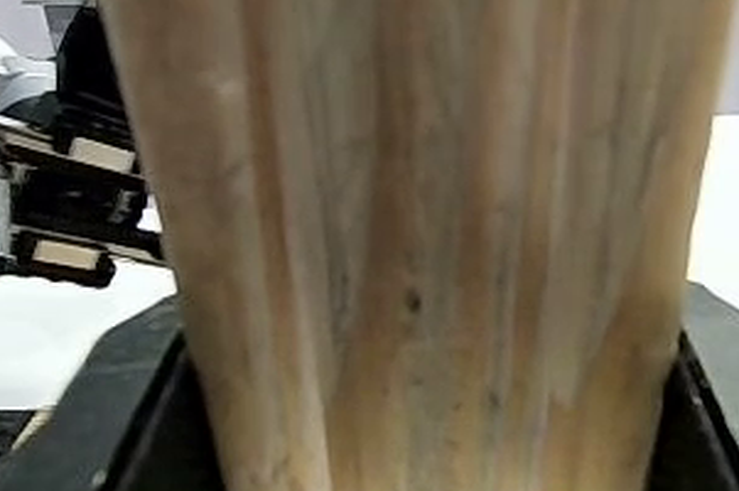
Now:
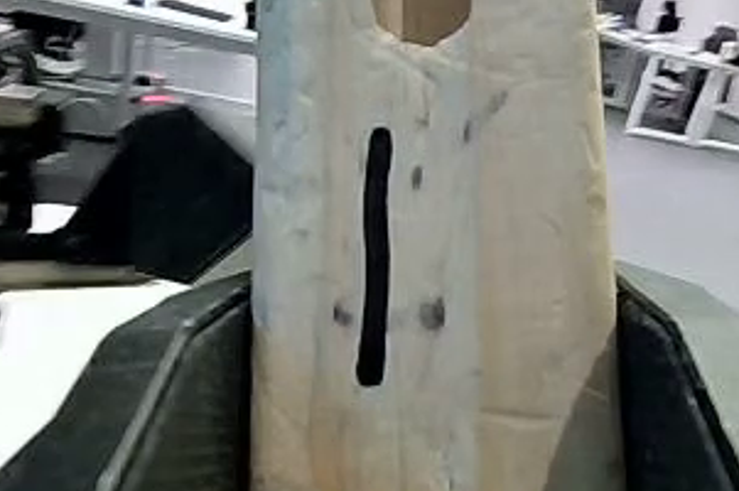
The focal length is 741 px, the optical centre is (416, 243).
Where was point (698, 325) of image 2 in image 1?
on the gripper
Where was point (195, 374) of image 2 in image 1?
on the gripper
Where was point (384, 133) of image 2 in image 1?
moved
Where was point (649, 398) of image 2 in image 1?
on the gripper
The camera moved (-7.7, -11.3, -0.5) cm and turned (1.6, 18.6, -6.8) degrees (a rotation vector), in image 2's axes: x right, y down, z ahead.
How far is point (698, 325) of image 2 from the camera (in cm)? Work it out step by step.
In image 1: it moves with the camera, so can't triangulate
Depth ≈ 7.2 cm
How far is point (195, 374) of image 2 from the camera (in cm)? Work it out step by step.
In image 1: it moves with the camera, so can't triangulate
Depth ≈ 7.1 cm
